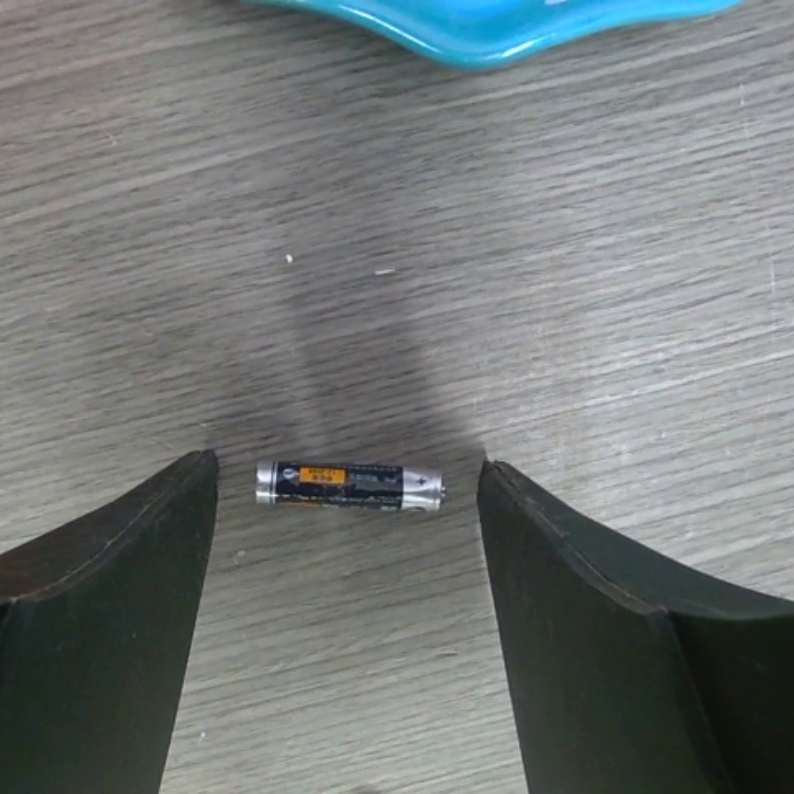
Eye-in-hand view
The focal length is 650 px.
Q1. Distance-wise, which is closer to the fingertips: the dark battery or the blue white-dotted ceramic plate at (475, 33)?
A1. Closest is the dark battery.

